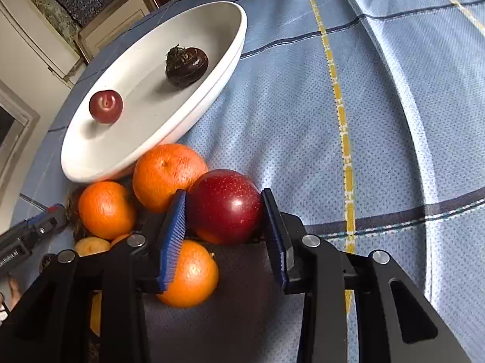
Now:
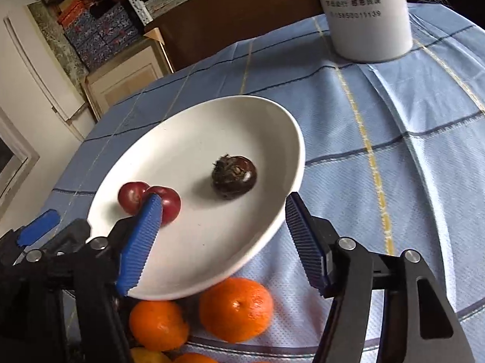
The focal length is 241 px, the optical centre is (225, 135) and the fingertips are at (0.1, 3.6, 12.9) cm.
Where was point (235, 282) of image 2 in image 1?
[163, 146]
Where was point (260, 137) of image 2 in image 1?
[215, 34]
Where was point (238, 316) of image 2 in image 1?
[161, 176]
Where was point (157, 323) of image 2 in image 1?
[98, 202]
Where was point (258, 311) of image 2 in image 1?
[185, 171]
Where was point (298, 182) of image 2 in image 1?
[236, 47]
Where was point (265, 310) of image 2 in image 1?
[193, 170]
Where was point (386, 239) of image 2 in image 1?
[337, 107]
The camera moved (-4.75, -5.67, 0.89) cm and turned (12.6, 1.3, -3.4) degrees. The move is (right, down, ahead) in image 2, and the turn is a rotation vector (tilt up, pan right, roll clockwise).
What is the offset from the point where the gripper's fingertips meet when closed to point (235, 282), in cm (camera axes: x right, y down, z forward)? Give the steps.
Match in image 1: (163, 146)
Lens distortion: too large to triangulate
Estimated depth ≈ 13.0 cm
Right of the camera ≈ 0.7 cm
Down from the camera ≈ 9.2 cm
Offset = (right, down, depth) - fingertips = (0.7, 9.2, 13.0) - (0.1, 3.6, 12.9) = (0.6, 5.6, 0.1) cm
If I closed now, would that point be between the fingertips? no
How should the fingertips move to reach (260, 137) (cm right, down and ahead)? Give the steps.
Match in image 1: (215, 34)
Lens distortion: too large to triangulate
Estimated depth ≈ 25.9 cm
Right of the camera = (x - centre x) × depth / focal length = (260 - 225) × 25.9 / 241 = 3.8 cm
Down from the camera = (y - centre y) × depth / focal length = (137 - 135) × 25.9 / 241 = 0.2 cm
Offset = (right, down, depth) - fingertips = (3.8, 0.2, 25.9) - (0.1, 3.6, 12.9) = (3.7, -3.4, 13.0) cm
If I closed now, would that point be between the fingertips? no
